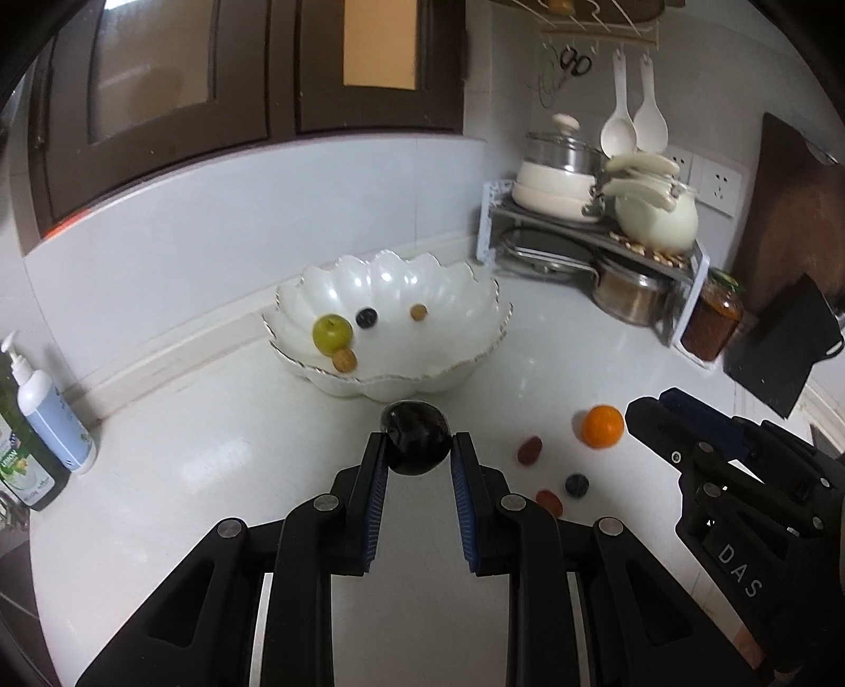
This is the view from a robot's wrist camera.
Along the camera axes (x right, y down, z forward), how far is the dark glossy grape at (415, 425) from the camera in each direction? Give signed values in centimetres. (-0.1, 2.4, 11.6)
